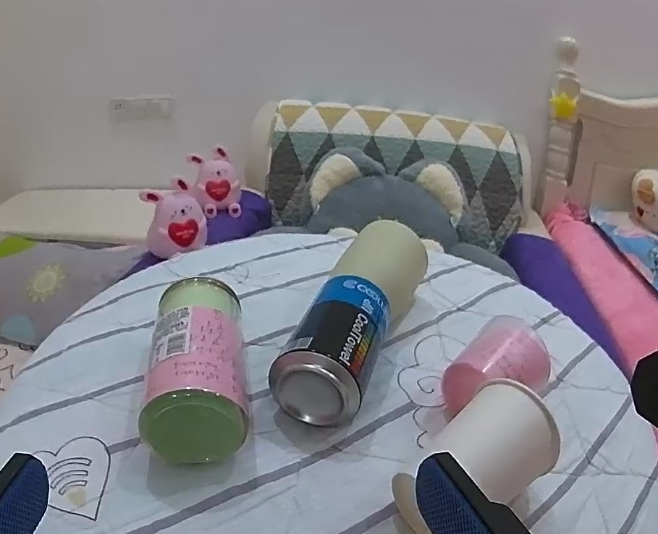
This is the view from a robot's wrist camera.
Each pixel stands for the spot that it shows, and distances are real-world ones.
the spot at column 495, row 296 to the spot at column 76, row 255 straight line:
103 centimetres
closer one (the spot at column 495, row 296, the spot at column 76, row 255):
the spot at column 495, row 296
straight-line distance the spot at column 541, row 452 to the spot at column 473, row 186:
95 centimetres
